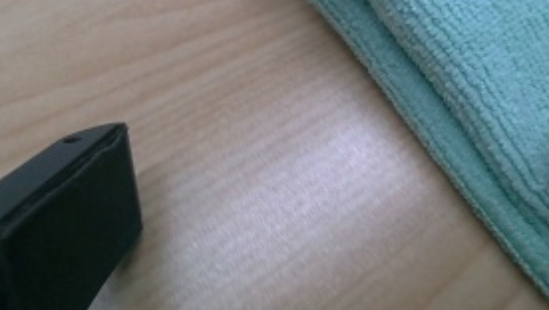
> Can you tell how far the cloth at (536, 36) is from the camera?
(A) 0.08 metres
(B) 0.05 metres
(A) 0.08 metres
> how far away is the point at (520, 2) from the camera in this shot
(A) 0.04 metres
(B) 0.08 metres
(B) 0.08 metres
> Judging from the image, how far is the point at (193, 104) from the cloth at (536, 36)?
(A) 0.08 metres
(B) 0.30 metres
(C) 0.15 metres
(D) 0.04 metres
(A) 0.08 metres
